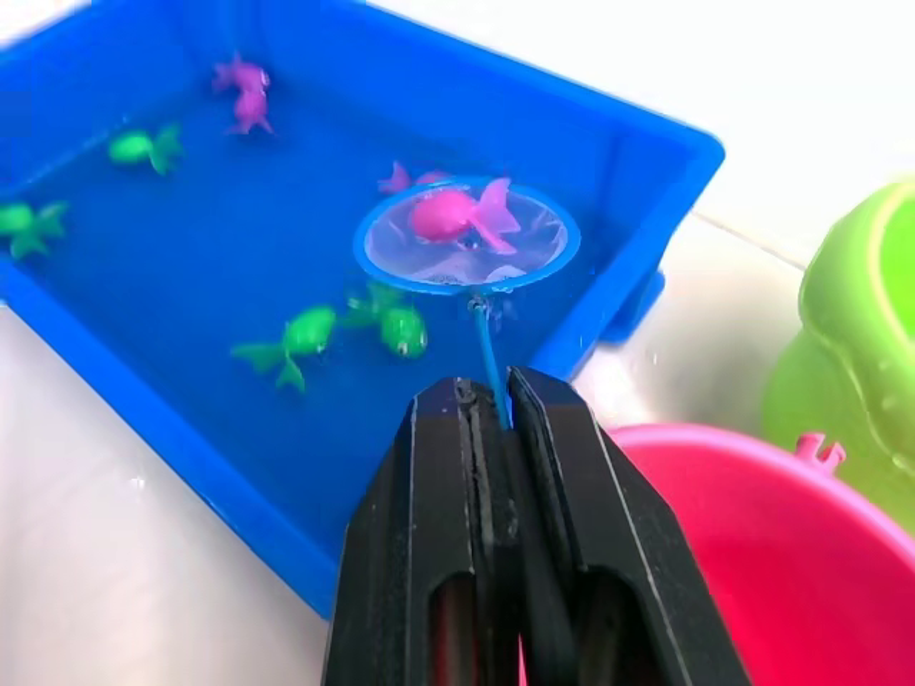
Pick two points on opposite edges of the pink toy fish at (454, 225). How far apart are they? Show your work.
Real span ≈ 3.5 cm
Opposite edges: (416, 233), (511, 215)
Span in pixels = √((511 − 416)² + (233 − 215)²) = 97 px
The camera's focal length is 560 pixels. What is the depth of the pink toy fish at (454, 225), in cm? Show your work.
Depth = focal length × real span / span in pixels = 560 × 3.5 / 97 = 20.2 cm
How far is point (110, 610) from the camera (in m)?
0.21
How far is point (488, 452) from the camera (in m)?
0.07
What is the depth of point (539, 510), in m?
0.07
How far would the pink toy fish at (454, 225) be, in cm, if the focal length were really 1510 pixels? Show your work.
Depth = focal length × real span / span in pixels = 1510 × 3.5 / 97 = 54.5 cm
